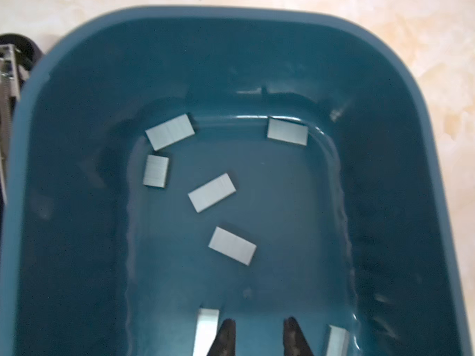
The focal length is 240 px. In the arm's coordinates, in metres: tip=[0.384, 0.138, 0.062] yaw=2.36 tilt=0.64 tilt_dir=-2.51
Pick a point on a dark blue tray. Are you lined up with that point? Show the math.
Dark blue tray: pixel (397, 169)
Where the gripper would land if lowered vertically: (246, 300)
Error right in the picture: about 0.073 m
Error up in the picture: about 0.067 m
Picture right, in the arm's axes = (cos(yaw), sin(yaw)) = (cos(2.36), sin(2.36)) = (-0.710, 0.704)
Picture up, in the arm's axes = (-sin(yaw), cos(yaw)) = (-0.704, -0.710)
Move = error right * picture right + error up * picture up = 0.073 * (-0.710, 0.704) + 0.067 * (-0.704, -0.710) = (-0.099, 0.004) m
Target = tip + move = (0.384, 0.138) + (-0.099, 0.004) = (0.285, 0.142) m
Distance to move = sqrt((-0.099)^2 + 0.004^2) = 0.099 m
Lined up (within 0.02 m)? 0.099 >= 0.02, so no
